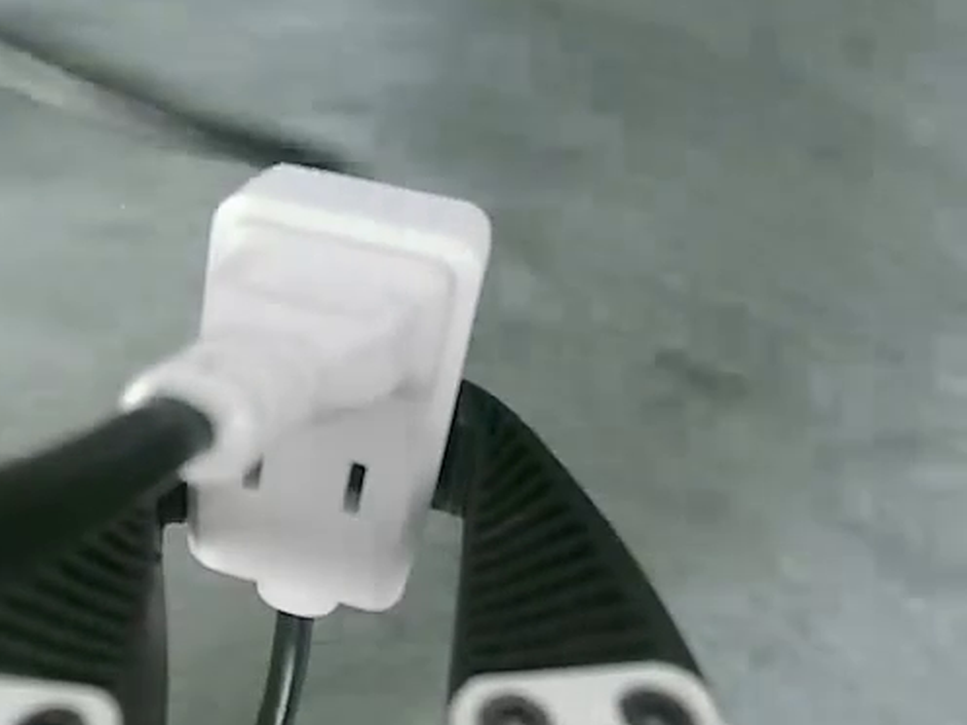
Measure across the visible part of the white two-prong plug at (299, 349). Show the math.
Physical span ≈ 5.8 cm
Edges: (246, 580), (340, 176)
Apparent span = √((340 - 246)² + (580 - 176)²) = 415 px
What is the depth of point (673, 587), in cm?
21.5
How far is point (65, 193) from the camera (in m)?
0.182
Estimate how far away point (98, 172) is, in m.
0.181
